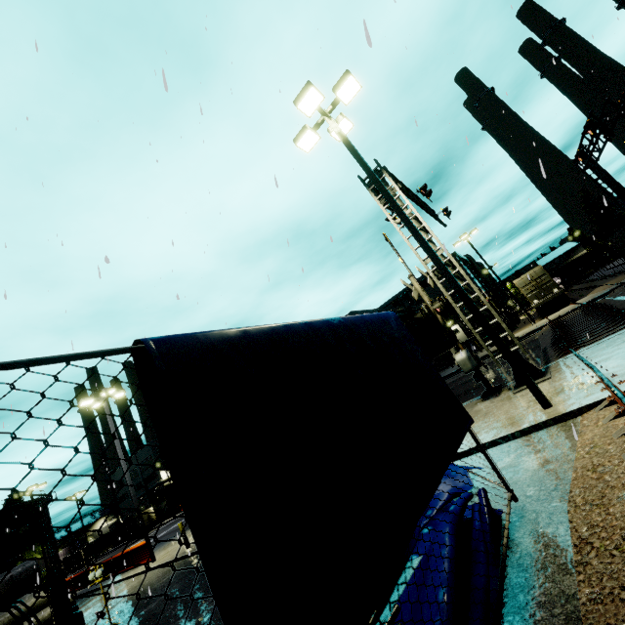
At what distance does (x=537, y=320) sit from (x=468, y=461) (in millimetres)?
29349

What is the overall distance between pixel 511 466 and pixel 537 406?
2.41m

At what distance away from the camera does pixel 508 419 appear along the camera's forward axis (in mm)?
7430

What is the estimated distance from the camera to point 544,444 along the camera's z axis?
5.58 meters

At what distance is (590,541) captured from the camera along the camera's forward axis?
3.06m

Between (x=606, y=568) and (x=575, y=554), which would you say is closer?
(x=606, y=568)

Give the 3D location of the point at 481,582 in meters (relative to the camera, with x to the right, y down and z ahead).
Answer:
(1.69, 2.69, 3.11)

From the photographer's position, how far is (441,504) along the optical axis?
17.0 feet

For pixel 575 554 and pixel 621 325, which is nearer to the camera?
pixel 575 554

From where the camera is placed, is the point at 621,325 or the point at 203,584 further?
the point at 621,325

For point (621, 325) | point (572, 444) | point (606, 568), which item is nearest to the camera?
point (606, 568)

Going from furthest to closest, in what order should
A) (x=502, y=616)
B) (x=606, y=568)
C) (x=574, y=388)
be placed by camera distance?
(x=574, y=388), (x=502, y=616), (x=606, y=568)

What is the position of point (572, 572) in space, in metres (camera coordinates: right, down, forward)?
(2.42, 2.42, 2.90)

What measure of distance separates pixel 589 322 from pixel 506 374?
4.77 metres

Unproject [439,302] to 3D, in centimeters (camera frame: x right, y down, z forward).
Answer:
(409, -33, 1004)

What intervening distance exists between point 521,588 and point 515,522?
112cm

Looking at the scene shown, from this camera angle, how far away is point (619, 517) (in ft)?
10.1

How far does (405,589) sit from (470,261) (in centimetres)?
7227

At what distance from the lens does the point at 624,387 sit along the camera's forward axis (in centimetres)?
564

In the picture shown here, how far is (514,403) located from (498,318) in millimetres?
2451

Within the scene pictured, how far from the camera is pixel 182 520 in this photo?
40750mm

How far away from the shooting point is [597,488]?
369 centimetres

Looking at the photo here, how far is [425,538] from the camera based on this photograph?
15.4ft
